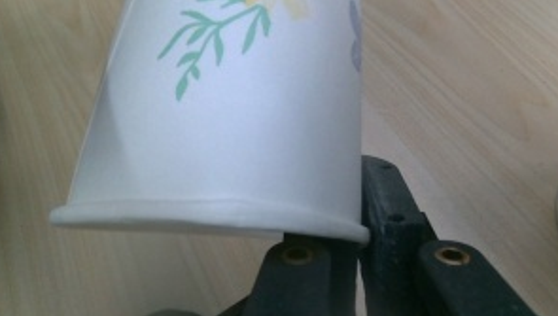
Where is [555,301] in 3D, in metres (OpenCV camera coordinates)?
(0.101, 0.053, 0.141)

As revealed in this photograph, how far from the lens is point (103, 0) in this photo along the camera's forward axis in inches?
10.97

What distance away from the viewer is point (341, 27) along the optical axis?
77mm

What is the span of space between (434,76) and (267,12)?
0.159 meters

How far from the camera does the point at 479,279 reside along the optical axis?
61 mm

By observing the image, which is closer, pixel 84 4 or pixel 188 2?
pixel 188 2

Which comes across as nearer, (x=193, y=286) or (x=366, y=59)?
(x=193, y=286)

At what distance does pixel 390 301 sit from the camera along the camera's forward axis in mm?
75

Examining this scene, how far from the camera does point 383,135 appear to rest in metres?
0.191

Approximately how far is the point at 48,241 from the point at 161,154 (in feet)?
0.502

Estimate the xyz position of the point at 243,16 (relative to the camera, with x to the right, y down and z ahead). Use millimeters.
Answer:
(-6, -23, 69)

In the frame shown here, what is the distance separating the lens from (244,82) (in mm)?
67

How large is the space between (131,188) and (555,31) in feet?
0.770

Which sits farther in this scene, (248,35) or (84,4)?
(84,4)

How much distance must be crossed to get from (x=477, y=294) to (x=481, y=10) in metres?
0.215

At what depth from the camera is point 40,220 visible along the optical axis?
195 millimetres

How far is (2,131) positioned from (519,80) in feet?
0.878

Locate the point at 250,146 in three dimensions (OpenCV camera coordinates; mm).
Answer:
(-4, -2, 67)

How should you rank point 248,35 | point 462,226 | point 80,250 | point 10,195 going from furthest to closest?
1. point 10,195
2. point 80,250
3. point 462,226
4. point 248,35

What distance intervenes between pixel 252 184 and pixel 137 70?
27mm

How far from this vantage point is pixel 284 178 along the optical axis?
0.225 ft

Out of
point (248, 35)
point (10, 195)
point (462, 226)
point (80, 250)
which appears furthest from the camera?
point (10, 195)

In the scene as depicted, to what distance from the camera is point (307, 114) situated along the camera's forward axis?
7.1 cm
